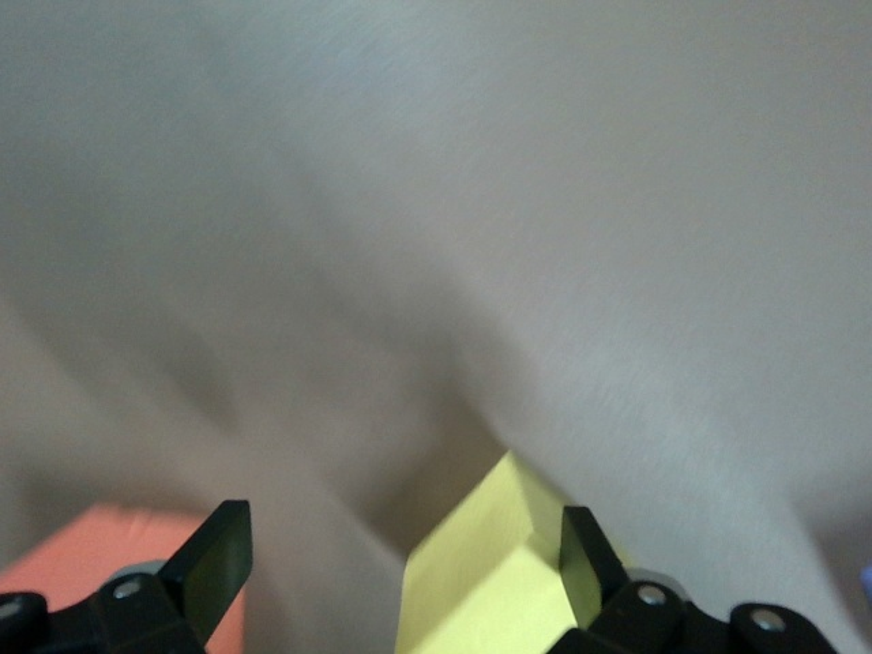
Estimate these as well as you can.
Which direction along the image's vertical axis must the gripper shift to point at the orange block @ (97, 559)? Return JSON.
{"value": "down"}
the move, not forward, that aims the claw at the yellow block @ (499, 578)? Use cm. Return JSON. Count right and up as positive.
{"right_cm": 2.6, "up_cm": -0.2}
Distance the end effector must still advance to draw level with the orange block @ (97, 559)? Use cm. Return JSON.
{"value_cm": 1.9}
